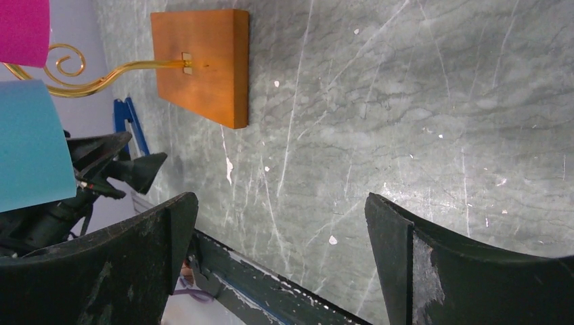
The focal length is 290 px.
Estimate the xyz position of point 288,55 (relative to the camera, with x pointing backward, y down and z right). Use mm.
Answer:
(-267, -96, -4)

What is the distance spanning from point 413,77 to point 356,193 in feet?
0.332

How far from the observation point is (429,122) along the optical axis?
7.46 inches

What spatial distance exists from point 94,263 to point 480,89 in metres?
0.193

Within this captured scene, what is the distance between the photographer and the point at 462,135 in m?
0.177

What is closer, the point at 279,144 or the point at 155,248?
the point at 155,248

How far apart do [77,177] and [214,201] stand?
177 millimetres

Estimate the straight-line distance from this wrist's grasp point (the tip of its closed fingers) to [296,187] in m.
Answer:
0.151

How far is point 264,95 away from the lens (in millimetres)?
303

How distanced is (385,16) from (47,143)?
228 mm

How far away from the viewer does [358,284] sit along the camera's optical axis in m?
0.266

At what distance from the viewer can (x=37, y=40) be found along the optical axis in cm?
17.5

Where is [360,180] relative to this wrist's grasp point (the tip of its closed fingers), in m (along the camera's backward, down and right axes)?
(-0.090, -0.003, 0.061)

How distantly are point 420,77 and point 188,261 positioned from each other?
0.531 meters

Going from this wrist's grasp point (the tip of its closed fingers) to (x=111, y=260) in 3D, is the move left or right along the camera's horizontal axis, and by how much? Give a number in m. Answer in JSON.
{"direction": "left", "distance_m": 0.043}

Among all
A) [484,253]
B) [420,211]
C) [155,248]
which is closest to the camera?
[484,253]

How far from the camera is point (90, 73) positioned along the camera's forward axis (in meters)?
0.702

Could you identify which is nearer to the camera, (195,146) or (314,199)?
(314,199)

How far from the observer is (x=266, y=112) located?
1.006ft

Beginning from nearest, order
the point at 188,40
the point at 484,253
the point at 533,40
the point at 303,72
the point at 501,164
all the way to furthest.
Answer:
the point at 484,253 < the point at 533,40 < the point at 501,164 < the point at 303,72 < the point at 188,40

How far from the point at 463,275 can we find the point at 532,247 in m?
0.141

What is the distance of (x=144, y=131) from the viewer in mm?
607

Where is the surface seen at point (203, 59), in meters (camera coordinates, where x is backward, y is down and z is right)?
(-0.335, -0.116, -0.102)

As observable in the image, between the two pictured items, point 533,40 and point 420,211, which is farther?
point 420,211

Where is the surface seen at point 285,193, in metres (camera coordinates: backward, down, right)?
(-0.313, 0.034, -0.007)

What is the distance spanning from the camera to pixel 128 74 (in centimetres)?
60.2

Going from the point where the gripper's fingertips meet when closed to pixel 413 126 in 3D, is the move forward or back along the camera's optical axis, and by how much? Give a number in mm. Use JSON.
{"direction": "forward", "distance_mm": 48}
